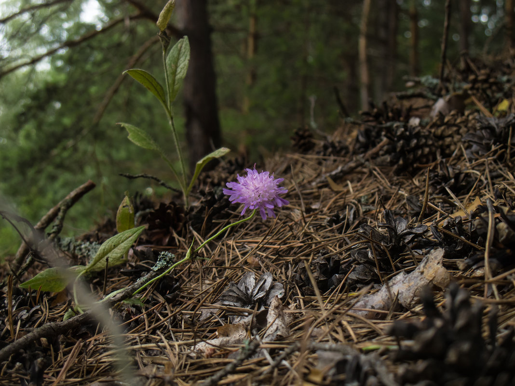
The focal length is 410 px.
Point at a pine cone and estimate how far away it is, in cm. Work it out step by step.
Position in the image: (166, 224)
Edges: (153, 243), (179, 205)
Apparent size = √((179 - 153)² + (243 - 205)²) = 46 px
Real size ≈ 2.9 cm
Distance from the camera = focal length · real size / apparent size = 410 · 2.9 / 46 = 25.8 cm
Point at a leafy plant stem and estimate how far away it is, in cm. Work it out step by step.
Position in the image: (196, 250)
Edges: (132, 294), (256, 209)
Apparent size = √((256 - 132)² + (294 - 209)²) = 150 px
Real size ≈ 7.7 cm
Distance from the camera = focal length · real size / apparent size = 410 · 7.7 / 150 = 21.0 cm
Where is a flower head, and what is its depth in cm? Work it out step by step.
Position in the image: (257, 192)
Edges: (225, 184), (289, 202)
Apparent size = √((289 - 225)² + (202 - 184)²) = 66 px
Real size ≈ 3.4 cm
Distance from the camera = focal length · real size / apparent size = 410 · 3.4 / 66 = 21.1 cm
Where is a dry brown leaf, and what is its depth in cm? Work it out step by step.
Position in the image: (408, 285)
Edges: (354, 312), (443, 266)
Apparent size = √((443 - 354)² + (312 - 266)²) = 100 px
Real size ≈ 4.4 cm
Distance from the camera = focal length · real size / apparent size = 410 · 4.4 / 100 = 18.0 cm
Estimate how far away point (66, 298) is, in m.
0.23
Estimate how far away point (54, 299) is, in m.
0.23
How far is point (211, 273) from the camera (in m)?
0.23
